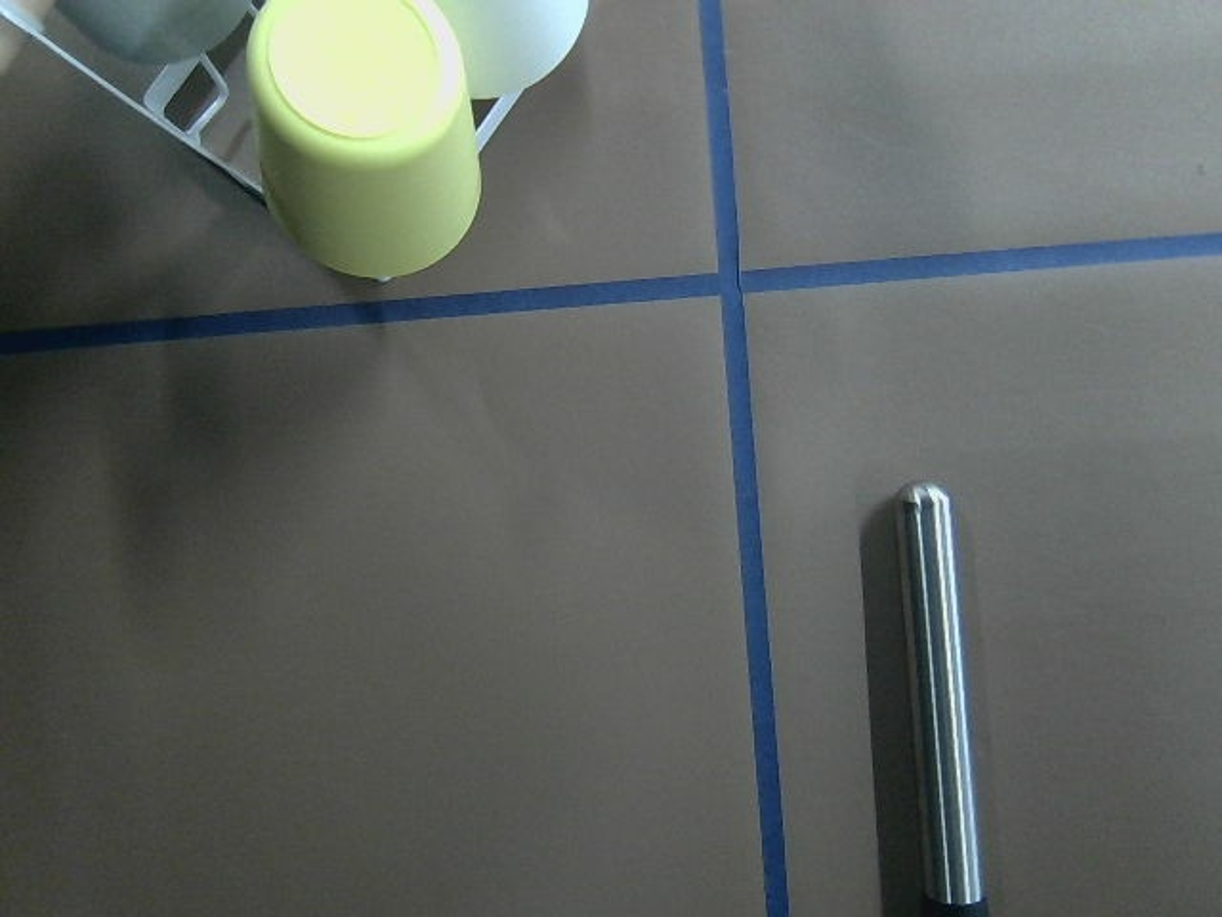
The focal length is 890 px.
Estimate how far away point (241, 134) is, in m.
0.393
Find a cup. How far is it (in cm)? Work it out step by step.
Location: (358, 85)
Edges: (258, 147), (472, 120)
Size in pixels = √((472 - 258)² + (147 - 120)²) = 216 px
Real size ≈ 6.2 cm
Distance = focal length · real size / size in pixels = 890 · 6.2 / 216 = 25.5 cm
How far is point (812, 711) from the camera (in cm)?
38.6
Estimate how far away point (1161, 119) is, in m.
0.381
